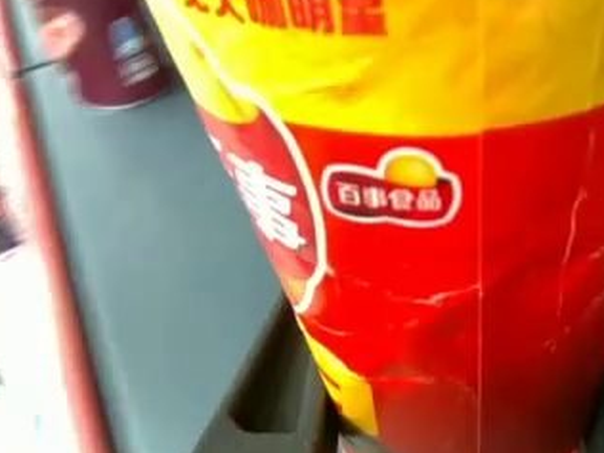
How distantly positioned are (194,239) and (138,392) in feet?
0.274

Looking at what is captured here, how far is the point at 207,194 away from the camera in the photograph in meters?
0.335

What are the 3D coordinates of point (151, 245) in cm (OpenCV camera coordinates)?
(-6.8, 1.0, 31.3)

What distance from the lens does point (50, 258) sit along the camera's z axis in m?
0.326

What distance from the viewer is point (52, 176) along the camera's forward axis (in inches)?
14.75

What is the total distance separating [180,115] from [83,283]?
0.418 ft

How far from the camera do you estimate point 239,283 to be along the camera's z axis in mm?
288

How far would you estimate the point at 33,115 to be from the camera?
1.406 ft

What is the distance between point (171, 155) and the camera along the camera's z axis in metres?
0.364

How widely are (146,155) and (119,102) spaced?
0.056 metres

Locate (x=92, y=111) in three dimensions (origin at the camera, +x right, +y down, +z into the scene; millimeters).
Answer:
(-122, -68, 412)

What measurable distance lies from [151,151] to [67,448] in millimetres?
172

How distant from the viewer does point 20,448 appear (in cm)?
137.1

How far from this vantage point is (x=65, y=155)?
38.4 cm

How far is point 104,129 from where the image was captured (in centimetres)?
39.3

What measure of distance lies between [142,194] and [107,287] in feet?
0.207

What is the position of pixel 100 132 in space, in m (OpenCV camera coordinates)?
(-0.112, -0.053, 0.391)
